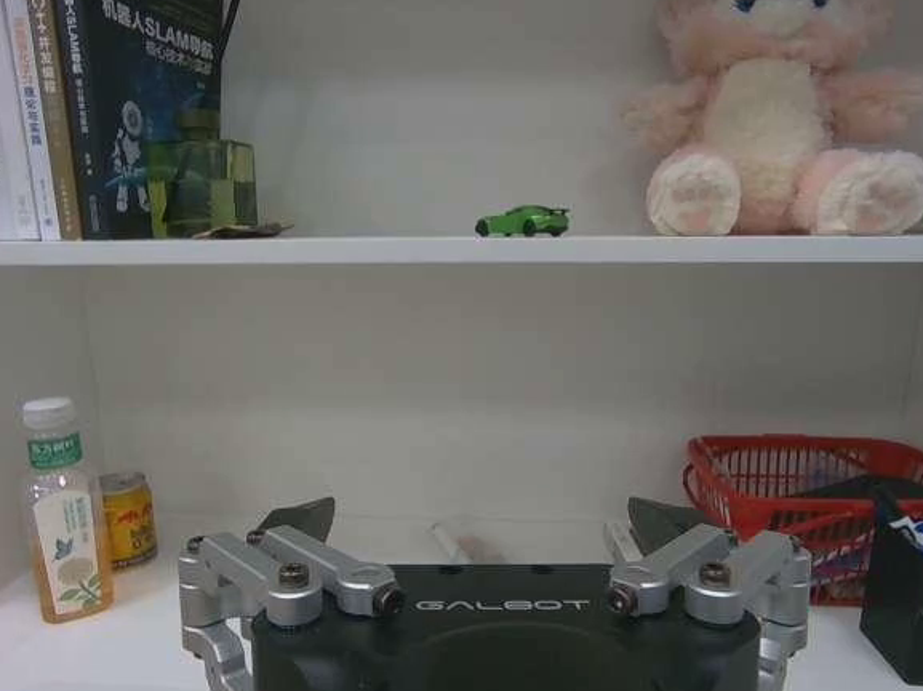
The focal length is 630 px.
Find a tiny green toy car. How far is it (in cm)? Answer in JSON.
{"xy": [523, 219], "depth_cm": 49.7}
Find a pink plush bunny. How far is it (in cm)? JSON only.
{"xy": [783, 107], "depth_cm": 52.8}
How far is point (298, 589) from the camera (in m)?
0.13
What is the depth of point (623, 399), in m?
0.73
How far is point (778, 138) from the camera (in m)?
0.52
